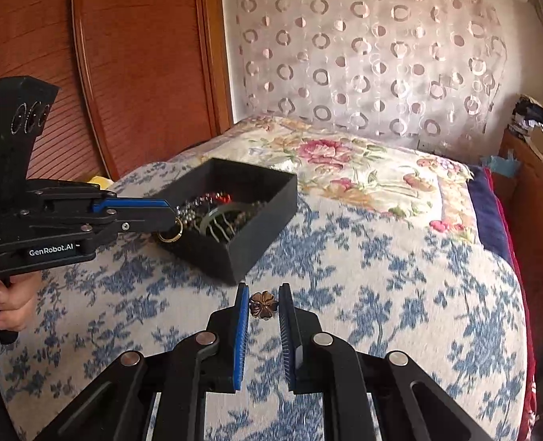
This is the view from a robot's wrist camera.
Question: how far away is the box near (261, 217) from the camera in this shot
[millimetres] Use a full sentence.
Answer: The box near (261, 217) lies at roughly 224 mm from the camera.

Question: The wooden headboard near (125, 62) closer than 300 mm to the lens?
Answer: No

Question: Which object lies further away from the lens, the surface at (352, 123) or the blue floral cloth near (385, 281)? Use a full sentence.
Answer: Seen from the camera, of the surface at (352, 123) and the blue floral cloth near (385, 281) the further one is the surface at (352, 123).

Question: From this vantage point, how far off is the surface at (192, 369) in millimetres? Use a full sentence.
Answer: The camera is separated from the surface at (192, 369) by 60 mm.

